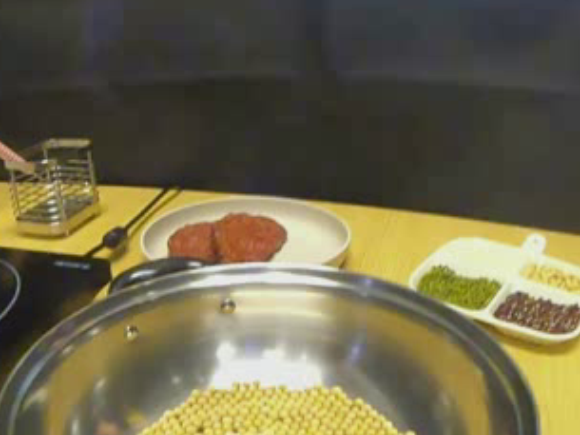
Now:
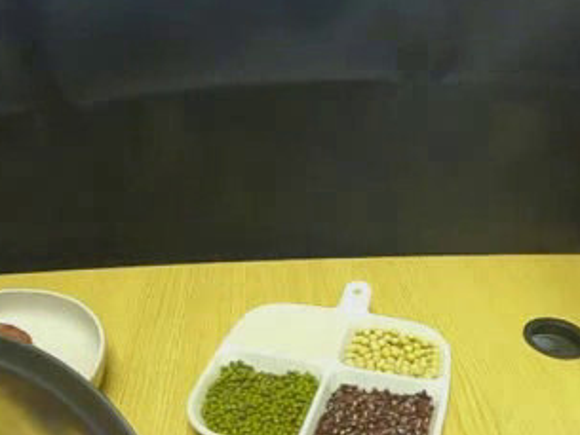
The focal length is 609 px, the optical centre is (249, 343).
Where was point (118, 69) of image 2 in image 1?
[379, 55]
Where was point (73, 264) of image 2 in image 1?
[315, 196]
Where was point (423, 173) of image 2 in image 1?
out of view
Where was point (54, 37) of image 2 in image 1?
[332, 23]
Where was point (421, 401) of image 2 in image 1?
[573, 309]
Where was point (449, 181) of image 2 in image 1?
out of view
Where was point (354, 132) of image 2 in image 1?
[547, 129]
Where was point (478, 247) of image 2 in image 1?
out of view
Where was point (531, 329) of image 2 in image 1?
out of view
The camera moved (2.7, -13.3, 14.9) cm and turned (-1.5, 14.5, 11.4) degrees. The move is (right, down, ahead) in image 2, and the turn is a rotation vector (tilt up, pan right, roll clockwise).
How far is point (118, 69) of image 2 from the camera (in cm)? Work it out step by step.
Match in image 1: (379, 55)
Lens distortion: too large to triangulate
Depth ≈ 48.1 cm
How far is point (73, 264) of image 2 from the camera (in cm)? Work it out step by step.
Match in image 1: (315, 196)
Lens distortion: too large to triangulate
Depth ≈ 60.5 cm
